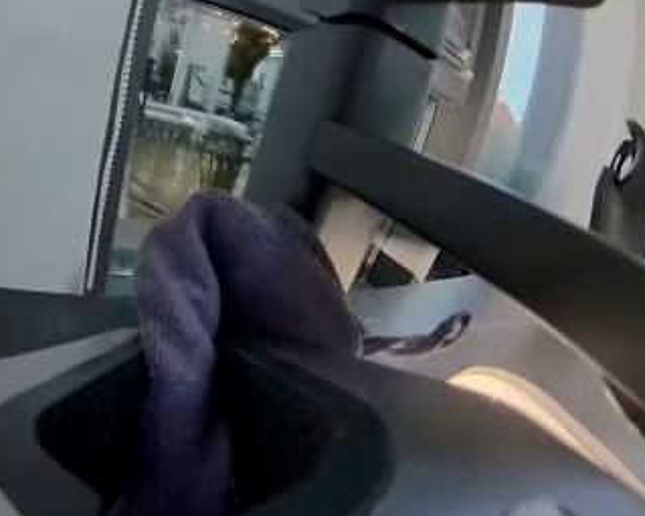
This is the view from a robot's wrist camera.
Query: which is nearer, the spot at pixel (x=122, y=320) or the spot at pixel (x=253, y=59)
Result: Between the spot at pixel (x=122, y=320) and the spot at pixel (x=253, y=59), the one closer to the camera is the spot at pixel (x=122, y=320).
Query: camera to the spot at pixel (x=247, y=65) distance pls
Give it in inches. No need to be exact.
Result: The estimated depth of the spot at pixel (x=247, y=65) from the camera is 20 inches.
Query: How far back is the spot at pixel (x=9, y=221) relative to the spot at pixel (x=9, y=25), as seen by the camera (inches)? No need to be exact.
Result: The spot at pixel (x=9, y=221) is farther from the camera than the spot at pixel (x=9, y=25) by 2 inches.
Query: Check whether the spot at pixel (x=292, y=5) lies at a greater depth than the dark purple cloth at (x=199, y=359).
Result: Yep.
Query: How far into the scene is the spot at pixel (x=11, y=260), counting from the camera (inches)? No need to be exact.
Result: Measured from the camera, the spot at pixel (x=11, y=260) is 5 inches away.
